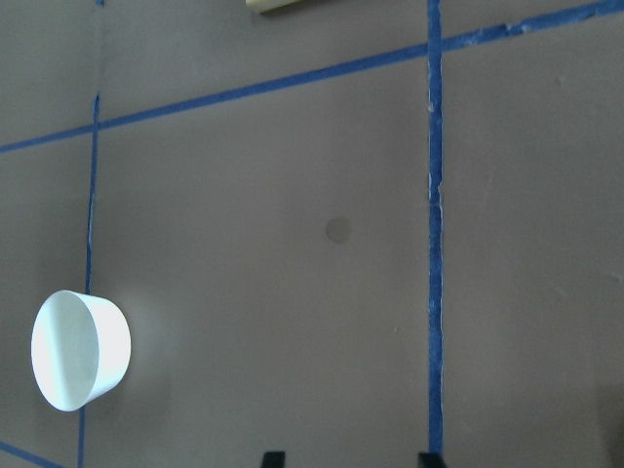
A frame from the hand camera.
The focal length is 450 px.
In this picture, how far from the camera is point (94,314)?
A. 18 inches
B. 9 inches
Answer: A
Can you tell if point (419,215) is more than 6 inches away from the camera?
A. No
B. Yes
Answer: B
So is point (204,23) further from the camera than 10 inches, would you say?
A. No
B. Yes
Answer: B
